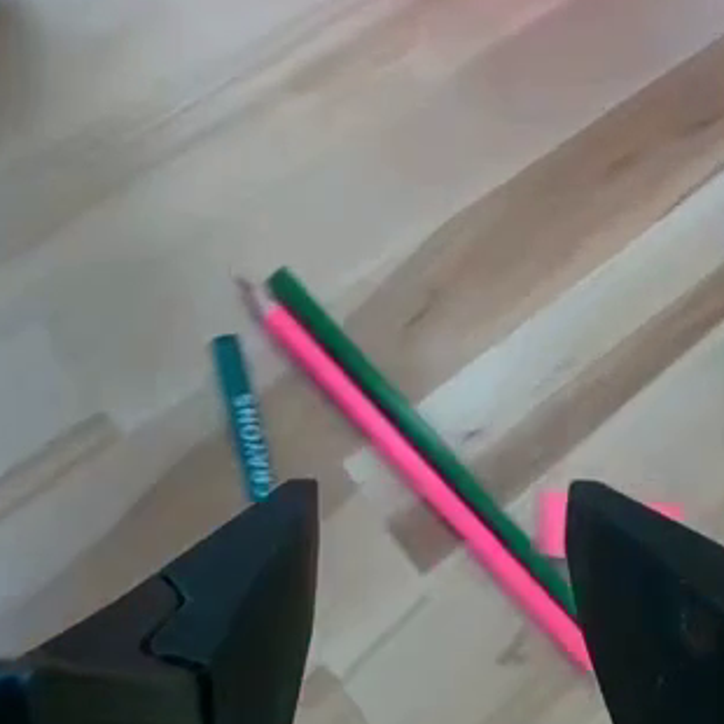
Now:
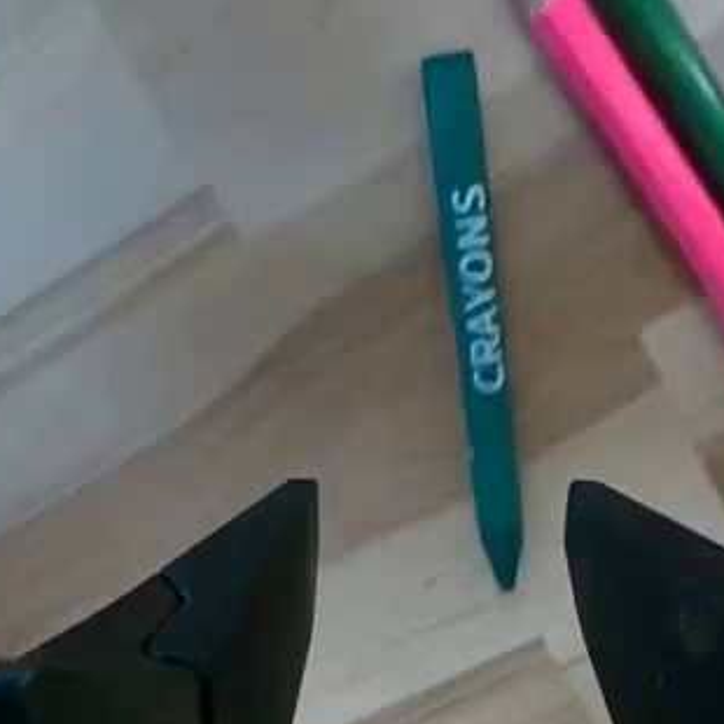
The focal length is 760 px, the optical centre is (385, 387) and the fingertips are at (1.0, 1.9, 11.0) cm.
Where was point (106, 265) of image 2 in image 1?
[41, 458]
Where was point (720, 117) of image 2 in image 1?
[359, 355]
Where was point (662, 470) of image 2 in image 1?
[370, 537]
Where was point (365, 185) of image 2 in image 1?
[186, 402]
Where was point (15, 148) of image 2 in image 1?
out of view
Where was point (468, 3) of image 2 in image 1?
[231, 313]
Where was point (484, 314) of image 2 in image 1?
[258, 456]
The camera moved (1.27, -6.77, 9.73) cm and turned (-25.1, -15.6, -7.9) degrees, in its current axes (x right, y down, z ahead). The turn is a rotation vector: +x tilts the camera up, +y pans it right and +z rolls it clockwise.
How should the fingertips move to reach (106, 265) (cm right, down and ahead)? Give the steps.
Match in image 1: (41, 458)
Lens distortion: small
Corrected for the turn = (41, 458) rotated by (25.1, 15.6, 7.9) degrees = (273, 87)
Parallax in y = 87 - 265 = -178 px
Pixels from centre = 87 - 387 = -300 px
Depth = (focal length * move down - pixels from centre * move ahead) / parallax = (760 * (-6.77) - (-300) * 9.73) / (-178) = (-5145.2 - (-2919)) / (-178) = -2226.2 / (-178) = 12.5 cm
Right of the camera = (x - centre x) * depth / focal length = (106 - 385) * 12.5 / 760 = -4.6 cm
Down from the camera = (y - centre y) * depth / focal length = (265 - 387) * 12.5 / 760 = -2.0 cm
From the fingertips = (right, down, depth) - fingertips = (-4.6, -2.0, 12.5) - (1.0, 1.9, 11.0) = (-5.6, -3.9, 1.5) cm
Would the fingertips close on that exact spot? no
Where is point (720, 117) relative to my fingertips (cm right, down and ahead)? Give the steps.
Match in image 1: (359, 355)
Lens distortion: small
Corrected for the turn = (359, 355) rotated by (25.1, 15.6, 7.9) degrees = (614, -5)
Parallax in y = -5 - 117 = -122 px
Pixels from centre = -5 - 387 = -392 px
Depth = (focal length * move down - pixels from centre * move ahead) / parallax = (760 * (-6.77) - (-392) * 9.73) / (-122) = (-5145.2 - (-3814.16)) / (-122) = -1331.04 / (-122) = 10.9 cm
Right of the camera = (x - centre x) * depth / focal length = (720 - 385) * 10.9 / 760 = 4.8 cm
Down from the camera = (y - centre y) * depth / focal length = (117 - 387) * 10.9 / 760 = -3.9 cm
From the fingertips = (right, down, depth) - fingertips = (4.8, -3.9, 10.9) - (1.0, 1.9, 11.0) = (3.8, -5.8, -0.1) cm
Would the fingertips close on that exact spot? no
